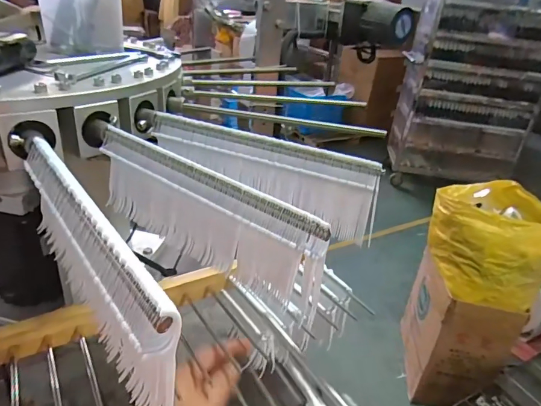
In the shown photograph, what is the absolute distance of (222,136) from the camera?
1.170 ft

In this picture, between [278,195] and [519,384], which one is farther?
[519,384]

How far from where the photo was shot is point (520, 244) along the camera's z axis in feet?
3.97

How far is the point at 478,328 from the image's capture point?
1370 millimetres

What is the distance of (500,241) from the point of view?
4.055ft

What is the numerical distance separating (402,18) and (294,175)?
0.49 m

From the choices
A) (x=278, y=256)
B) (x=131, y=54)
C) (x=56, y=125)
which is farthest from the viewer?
(x=131, y=54)

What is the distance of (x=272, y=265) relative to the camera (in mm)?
263

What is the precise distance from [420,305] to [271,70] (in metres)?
1.24

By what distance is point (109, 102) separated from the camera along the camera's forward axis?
340 mm

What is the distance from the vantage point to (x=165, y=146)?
1.251 ft

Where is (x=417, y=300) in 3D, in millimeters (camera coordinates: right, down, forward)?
(612, 408, 1651)

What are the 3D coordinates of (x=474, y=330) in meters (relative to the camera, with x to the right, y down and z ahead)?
(0.710, 0.444, 1.379)

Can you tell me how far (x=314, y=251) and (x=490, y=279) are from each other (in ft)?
4.22

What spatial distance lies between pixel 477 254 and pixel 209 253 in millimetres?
1236

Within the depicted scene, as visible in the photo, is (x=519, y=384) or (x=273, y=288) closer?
(x=273, y=288)

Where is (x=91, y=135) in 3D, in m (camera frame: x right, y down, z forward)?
(-0.150, -0.057, 0.332)

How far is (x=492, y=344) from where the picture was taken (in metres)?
1.43

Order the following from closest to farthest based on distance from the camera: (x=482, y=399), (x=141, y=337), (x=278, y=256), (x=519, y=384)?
(x=141, y=337) → (x=278, y=256) → (x=482, y=399) → (x=519, y=384)

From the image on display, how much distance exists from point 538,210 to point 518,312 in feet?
1.21

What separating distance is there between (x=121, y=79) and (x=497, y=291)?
135.6 cm

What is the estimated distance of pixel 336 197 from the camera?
34.0 centimetres

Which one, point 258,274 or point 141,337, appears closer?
point 141,337
